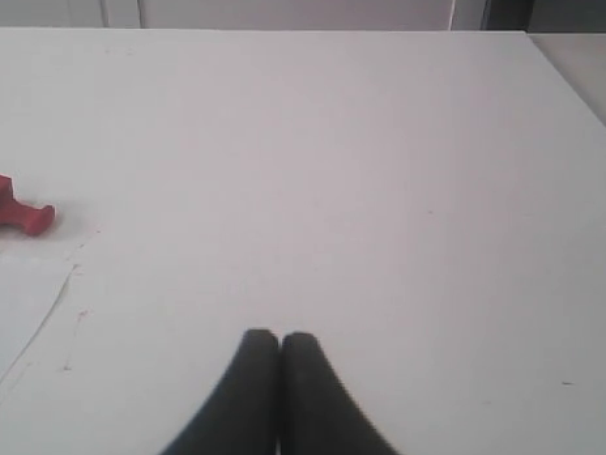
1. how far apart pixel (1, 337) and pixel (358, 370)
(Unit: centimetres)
Just about 19.0 centimetres.
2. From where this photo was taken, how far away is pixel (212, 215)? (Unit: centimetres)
Its depth is about 42.7 centimetres.
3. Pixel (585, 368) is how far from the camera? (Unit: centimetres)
It's roughly 32.5 centimetres from the lens.
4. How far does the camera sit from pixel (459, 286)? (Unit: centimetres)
Depth: 37.2 centimetres.
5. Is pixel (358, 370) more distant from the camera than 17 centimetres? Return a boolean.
true
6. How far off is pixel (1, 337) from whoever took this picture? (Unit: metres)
About 0.344 metres.
